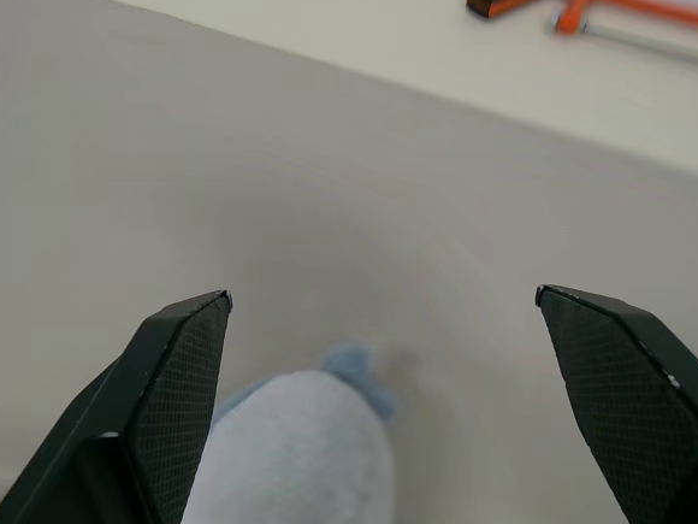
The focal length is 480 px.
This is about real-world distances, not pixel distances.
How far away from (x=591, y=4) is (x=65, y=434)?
500 millimetres

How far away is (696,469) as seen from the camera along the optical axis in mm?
62

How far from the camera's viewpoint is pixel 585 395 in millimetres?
88

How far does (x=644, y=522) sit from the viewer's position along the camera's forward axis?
0.234 ft

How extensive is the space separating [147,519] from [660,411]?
0.073 m

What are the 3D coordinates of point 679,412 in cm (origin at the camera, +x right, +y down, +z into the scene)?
(4.4, 2.0, 6.4)

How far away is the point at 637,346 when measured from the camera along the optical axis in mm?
73

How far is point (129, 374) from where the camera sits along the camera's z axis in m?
0.065

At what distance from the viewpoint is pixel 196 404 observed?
0.268ft

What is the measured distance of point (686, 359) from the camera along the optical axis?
7.0 centimetres

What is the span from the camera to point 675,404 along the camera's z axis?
6.5 centimetres

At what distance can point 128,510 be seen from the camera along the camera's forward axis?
0.062 metres

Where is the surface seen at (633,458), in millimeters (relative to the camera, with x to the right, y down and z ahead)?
(44, 30, 74)

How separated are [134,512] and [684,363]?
8.0 centimetres

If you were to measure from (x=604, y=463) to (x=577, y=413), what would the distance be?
11mm

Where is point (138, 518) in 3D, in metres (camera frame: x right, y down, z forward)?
(-0.029, 0.035, 0.064)
